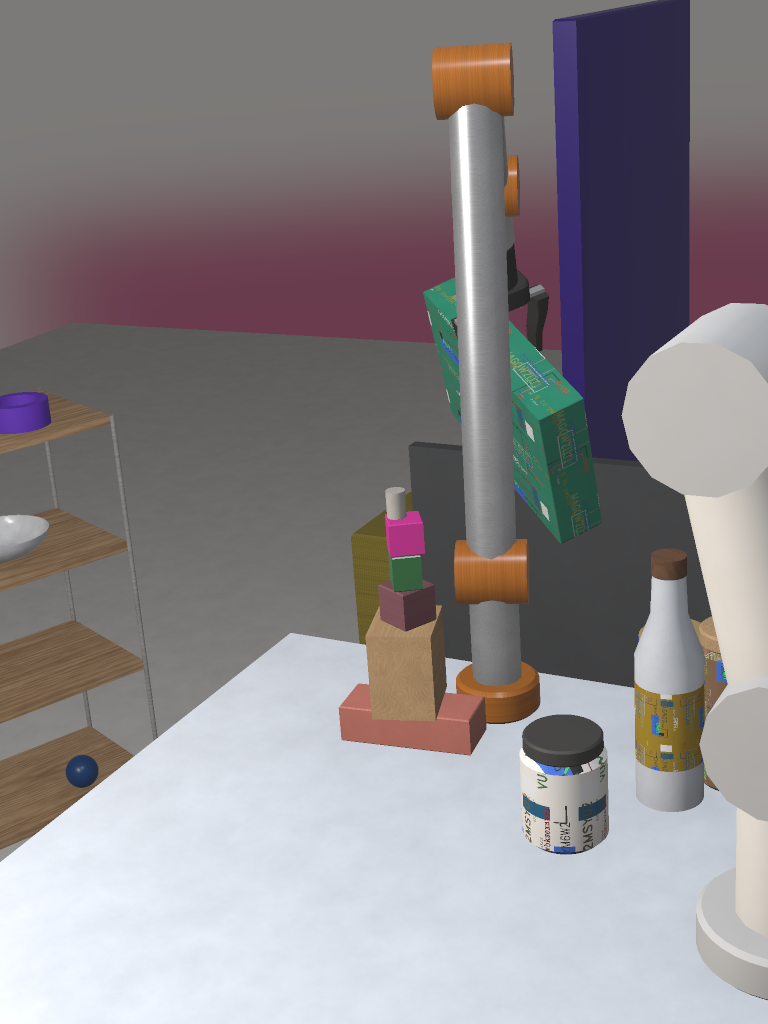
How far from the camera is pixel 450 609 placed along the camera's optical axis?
2.042 metres

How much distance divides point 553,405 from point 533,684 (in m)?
0.334

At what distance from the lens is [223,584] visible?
410.1 cm

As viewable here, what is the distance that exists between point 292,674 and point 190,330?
5.535 meters

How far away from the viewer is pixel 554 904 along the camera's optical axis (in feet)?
3.971

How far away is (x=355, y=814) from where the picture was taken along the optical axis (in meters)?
1.358

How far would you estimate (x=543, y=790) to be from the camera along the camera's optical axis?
1.254 meters

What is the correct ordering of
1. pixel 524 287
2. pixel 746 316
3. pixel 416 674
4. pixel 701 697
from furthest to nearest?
1. pixel 524 287
2. pixel 416 674
3. pixel 701 697
4. pixel 746 316

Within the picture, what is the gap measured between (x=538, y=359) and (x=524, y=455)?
117 mm

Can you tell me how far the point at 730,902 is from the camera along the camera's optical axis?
1.139 meters

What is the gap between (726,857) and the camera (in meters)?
1.255

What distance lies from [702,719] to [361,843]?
0.315m

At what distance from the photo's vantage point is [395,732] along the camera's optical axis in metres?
1.462

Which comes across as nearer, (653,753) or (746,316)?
(746,316)

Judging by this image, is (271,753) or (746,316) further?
(271,753)

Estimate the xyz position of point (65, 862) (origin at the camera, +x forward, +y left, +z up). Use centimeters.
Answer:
(131.6, 27.7, -30.5)

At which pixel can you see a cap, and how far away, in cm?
(396,503), 139.3 cm

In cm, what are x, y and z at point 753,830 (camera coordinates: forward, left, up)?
(107.8, -26.3, -22.7)
